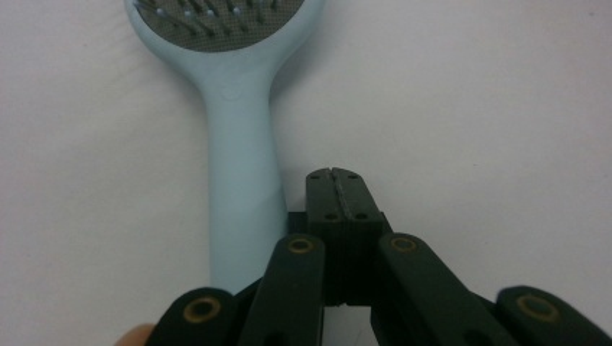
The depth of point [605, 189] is 0.118 m.
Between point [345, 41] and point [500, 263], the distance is 0.102 m.
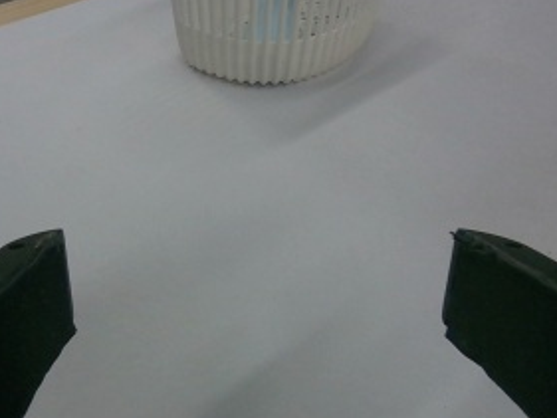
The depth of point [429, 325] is 0.173 m.
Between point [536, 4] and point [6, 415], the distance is 0.448 m.
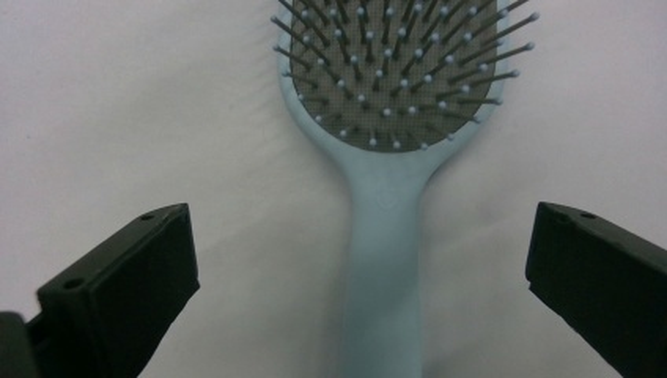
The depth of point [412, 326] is 0.092 m.
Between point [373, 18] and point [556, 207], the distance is 0.067 m.
